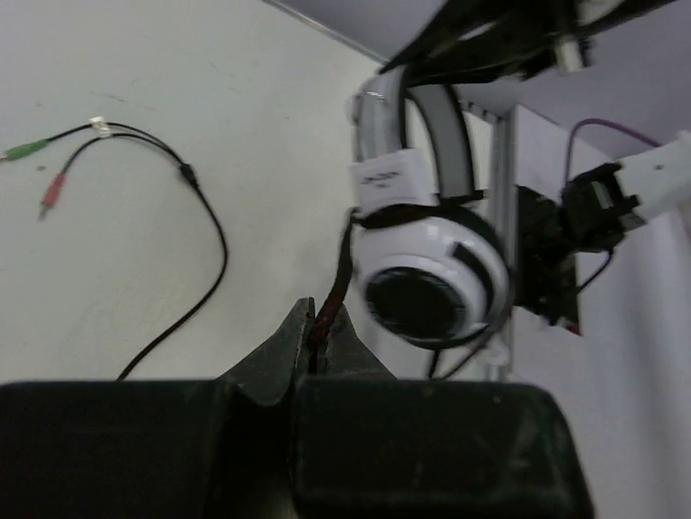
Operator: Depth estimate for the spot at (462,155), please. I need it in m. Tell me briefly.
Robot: About 0.33 m.
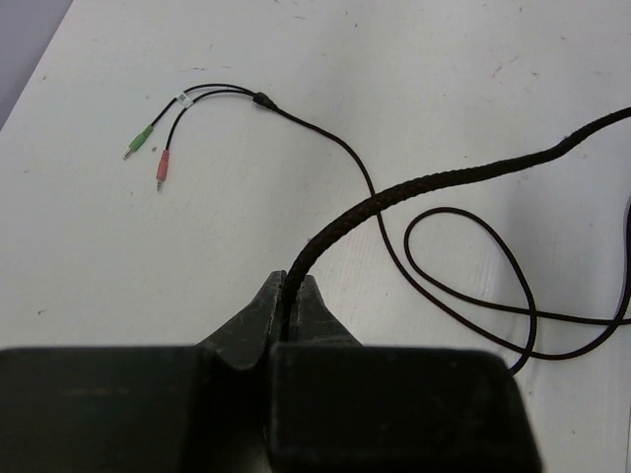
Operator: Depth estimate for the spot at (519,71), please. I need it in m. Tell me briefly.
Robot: About 0.39 m.
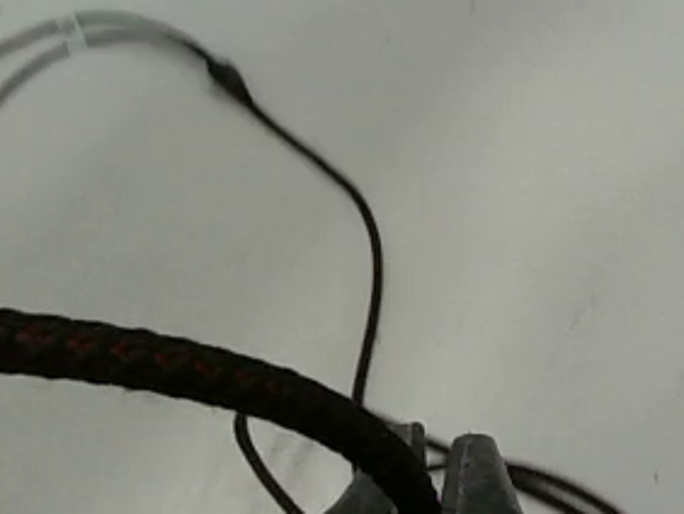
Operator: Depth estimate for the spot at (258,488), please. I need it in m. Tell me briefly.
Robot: About 0.37 m.
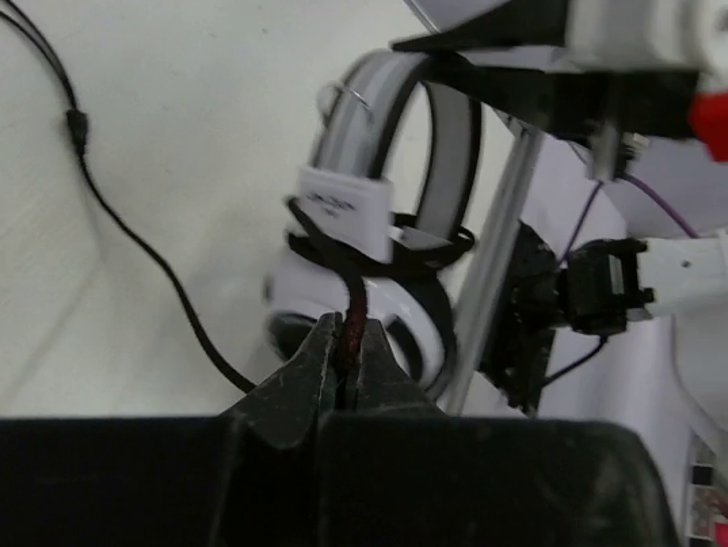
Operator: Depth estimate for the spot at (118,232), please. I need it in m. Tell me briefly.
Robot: About 0.34 m.
